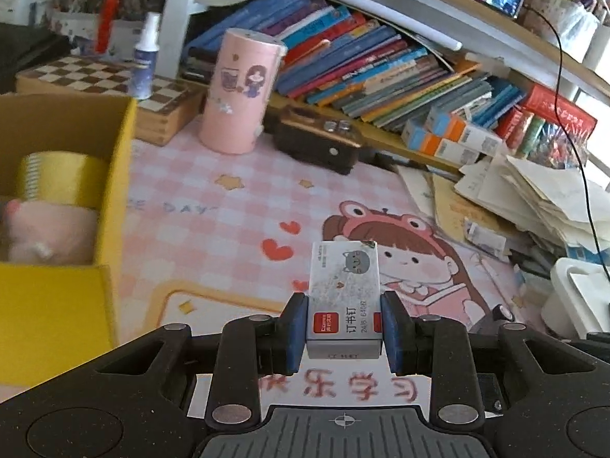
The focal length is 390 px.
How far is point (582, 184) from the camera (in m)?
0.664
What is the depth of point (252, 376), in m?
0.069
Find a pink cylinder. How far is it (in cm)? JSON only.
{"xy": [251, 57], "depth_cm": 44.2}
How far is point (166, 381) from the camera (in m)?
0.065
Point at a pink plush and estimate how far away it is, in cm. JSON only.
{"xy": [47, 232], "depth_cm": 18.6}
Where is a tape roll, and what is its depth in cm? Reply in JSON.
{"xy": [70, 179], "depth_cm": 24.0}
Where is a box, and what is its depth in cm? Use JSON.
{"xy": [345, 312], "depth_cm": 12.2}
